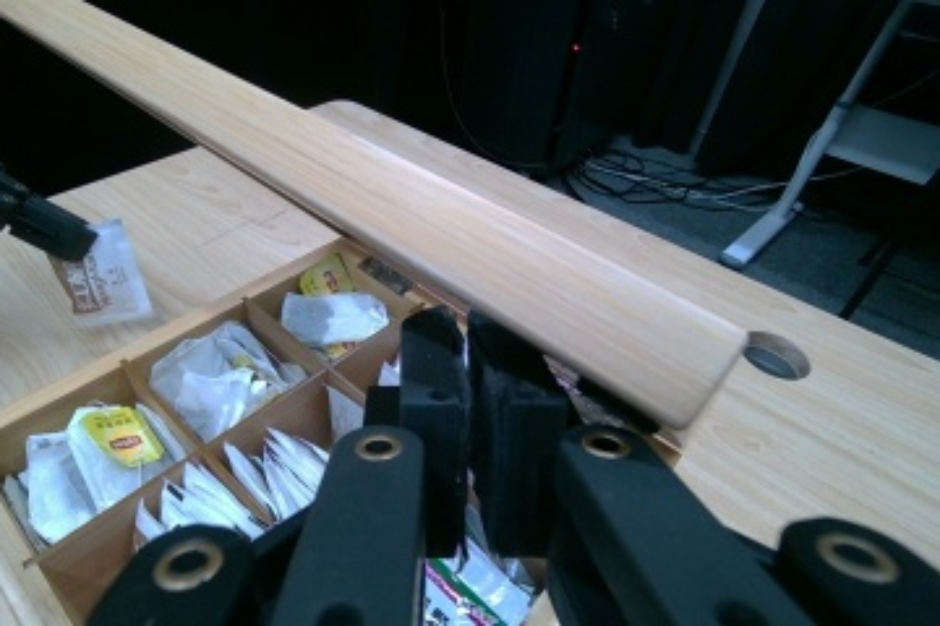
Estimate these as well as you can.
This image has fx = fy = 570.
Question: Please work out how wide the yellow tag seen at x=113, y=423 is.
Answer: Around 0.020 metres

